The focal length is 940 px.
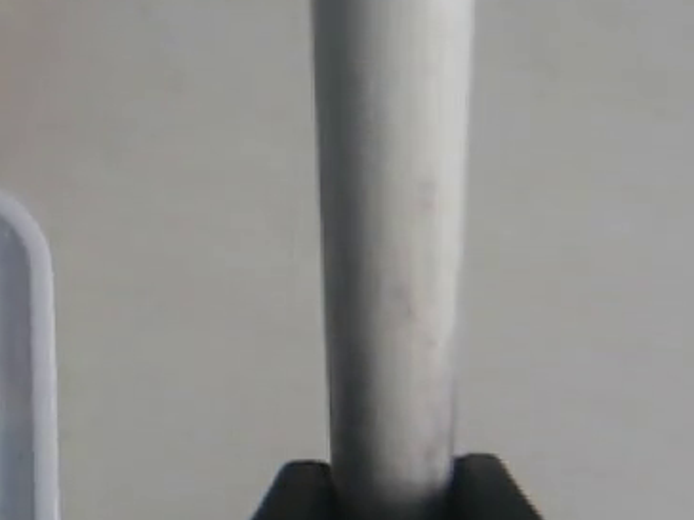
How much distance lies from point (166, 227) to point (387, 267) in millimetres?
226

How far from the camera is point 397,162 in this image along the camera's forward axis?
8.4cm

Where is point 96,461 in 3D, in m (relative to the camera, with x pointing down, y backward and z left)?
(0.062, -0.292, 0.077)

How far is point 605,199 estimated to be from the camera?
31.6cm

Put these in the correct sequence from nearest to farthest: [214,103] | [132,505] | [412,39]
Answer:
[412,39], [132,505], [214,103]

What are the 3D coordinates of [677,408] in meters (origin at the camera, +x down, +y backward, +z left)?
(0.049, -0.305, -0.108)

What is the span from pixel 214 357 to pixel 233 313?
0.015m

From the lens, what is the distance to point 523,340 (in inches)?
12.04

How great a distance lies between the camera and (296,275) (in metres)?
0.306

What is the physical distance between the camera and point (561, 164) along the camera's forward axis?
31.8cm

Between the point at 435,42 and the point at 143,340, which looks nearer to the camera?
the point at 435,42

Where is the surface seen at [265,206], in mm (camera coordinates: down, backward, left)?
(-18, -309, 27)

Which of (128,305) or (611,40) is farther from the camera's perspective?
(611,40)

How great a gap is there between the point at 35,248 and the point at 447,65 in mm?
237

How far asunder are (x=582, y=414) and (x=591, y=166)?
0.084m

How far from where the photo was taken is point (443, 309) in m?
0.093

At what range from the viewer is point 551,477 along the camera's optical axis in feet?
0.979

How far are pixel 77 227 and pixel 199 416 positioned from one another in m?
0.072

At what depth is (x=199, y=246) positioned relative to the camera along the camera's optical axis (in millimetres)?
306

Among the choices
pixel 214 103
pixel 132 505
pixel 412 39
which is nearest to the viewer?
pixel 412 39

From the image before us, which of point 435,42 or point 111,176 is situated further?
point 111,176

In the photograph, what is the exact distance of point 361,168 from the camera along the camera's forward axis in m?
0.085

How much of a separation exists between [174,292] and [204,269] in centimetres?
1.2
